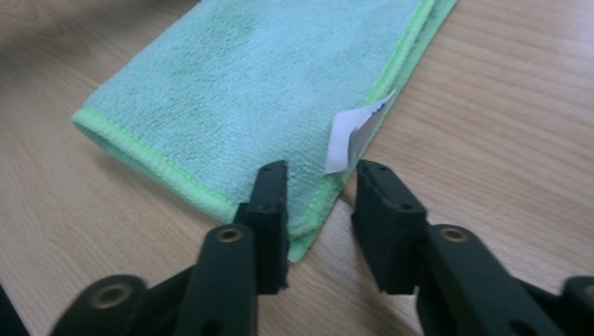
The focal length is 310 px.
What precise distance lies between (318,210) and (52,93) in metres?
0.18

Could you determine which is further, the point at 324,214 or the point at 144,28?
the point at 144,28

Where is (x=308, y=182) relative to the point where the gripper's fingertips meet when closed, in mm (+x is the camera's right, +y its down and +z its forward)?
(-5, -2, -12)

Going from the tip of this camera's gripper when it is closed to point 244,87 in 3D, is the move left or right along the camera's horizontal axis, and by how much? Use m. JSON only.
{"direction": "left", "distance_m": 0.033}

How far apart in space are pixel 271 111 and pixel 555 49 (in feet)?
0.44

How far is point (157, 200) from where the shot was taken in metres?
0.13

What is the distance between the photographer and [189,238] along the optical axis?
0.12m

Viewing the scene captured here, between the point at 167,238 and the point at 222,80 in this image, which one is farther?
the point at 222,80

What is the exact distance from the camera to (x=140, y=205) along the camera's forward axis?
0.425 ft

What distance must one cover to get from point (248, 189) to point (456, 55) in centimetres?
12.0

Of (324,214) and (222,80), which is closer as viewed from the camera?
(324,214)

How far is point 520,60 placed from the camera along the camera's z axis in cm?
13.9

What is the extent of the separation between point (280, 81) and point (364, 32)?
0.157 feet

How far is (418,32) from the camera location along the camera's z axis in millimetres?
142

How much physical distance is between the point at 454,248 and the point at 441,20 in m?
0.14

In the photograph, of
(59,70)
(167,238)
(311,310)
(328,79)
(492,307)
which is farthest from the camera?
(59,70)

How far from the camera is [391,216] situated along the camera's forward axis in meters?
0.07

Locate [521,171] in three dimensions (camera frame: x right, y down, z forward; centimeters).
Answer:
(8.4, 0.1, 11.2)

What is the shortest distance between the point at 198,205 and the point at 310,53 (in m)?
0.09

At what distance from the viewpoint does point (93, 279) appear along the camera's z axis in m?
0.12

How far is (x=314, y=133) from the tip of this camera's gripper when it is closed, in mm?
20

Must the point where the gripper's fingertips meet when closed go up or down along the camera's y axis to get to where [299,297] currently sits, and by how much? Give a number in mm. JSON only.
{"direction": "down", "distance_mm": 37}

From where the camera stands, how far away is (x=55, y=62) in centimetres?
19.3

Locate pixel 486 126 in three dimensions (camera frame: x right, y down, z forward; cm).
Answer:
(7.8, -1.7, 12.4)

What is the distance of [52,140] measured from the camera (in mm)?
158

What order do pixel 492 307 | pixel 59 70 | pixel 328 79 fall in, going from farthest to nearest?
pixel 59 70 > pixel 328 79 > pixel 492 307

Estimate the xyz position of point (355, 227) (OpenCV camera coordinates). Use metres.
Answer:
(0.021, 0.022, 0.111)
